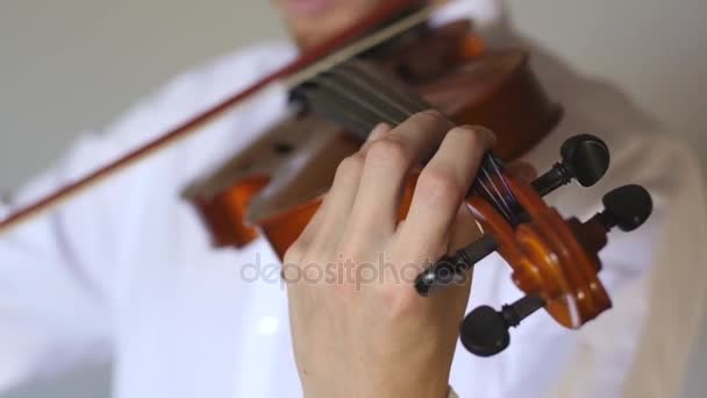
Looking at this photo, what's the depth of the black tuning peg seen at x=495, y=325?
Somewhere near 0.539 m.

Work out how far point x=550, y=269 is from the black tuning peg seen at x=495, y=325.
I get 0.034 m.

Say whether point x=429, y=248 is located less than 0.7 m from the camera that shot this.
yes

